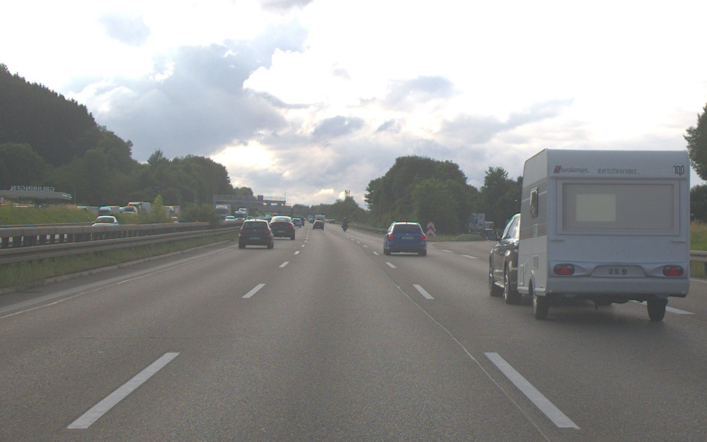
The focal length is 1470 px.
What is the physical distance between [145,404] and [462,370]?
3911mm

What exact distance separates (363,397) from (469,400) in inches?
36.4

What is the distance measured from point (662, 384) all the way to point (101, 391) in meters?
5.16

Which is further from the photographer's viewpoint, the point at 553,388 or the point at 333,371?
the point at 333,371

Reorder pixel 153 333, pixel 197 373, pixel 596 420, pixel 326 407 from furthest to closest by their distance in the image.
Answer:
pixel 153 333, pixel 197 373, pixel 326 407, pixel 596 420

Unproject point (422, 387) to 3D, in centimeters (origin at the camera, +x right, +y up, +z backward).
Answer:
(62, -150, -1329)

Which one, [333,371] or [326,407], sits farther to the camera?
[333,371]

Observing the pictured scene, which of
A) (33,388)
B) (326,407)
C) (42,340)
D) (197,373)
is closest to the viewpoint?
(326,407)

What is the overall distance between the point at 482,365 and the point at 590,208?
187 inches

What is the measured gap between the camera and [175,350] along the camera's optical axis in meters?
16.8

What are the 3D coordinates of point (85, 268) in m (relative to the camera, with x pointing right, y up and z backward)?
(-6.83, -1.19, -37.54)

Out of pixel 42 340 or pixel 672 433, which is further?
pixel 42 340

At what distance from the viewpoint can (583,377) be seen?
14.2 metres

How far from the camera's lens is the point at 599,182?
19427 mm

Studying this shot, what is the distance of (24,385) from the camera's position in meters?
13.3

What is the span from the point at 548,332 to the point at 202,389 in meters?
7.87

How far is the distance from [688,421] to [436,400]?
2180 mm

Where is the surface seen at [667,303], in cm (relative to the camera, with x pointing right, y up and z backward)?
(445, -115, -2081)

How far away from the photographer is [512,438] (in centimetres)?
1030

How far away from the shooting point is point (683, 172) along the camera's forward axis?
19419 millimetres

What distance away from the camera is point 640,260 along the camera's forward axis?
19394 millimetres

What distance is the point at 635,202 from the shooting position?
19.5 m

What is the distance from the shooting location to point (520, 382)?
537 inches
